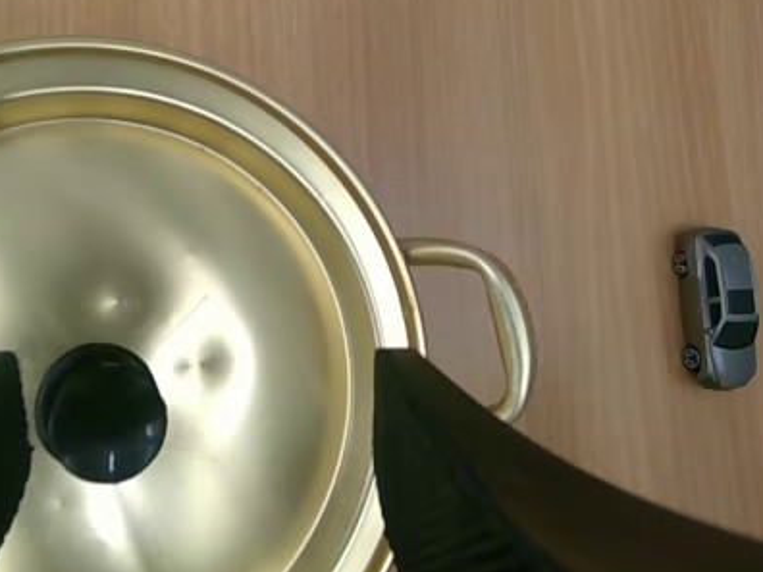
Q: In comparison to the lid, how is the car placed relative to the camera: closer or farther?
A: farther
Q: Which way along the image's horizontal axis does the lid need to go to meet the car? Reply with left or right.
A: right
